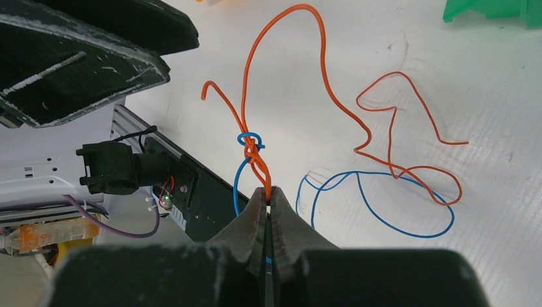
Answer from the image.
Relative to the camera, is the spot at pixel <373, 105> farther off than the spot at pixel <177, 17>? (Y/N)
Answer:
Y
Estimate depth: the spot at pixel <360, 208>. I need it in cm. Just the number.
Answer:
29.7
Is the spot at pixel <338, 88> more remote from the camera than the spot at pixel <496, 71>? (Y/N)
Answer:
Y
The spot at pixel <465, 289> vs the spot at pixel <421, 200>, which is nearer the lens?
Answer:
spot at pixel <465, 289>
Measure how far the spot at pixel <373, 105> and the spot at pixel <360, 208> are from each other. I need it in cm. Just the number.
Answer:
10.8
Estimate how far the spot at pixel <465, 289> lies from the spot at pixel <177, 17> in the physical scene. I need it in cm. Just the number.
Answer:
14.9
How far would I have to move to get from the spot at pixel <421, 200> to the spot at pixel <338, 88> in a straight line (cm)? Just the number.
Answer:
14.4
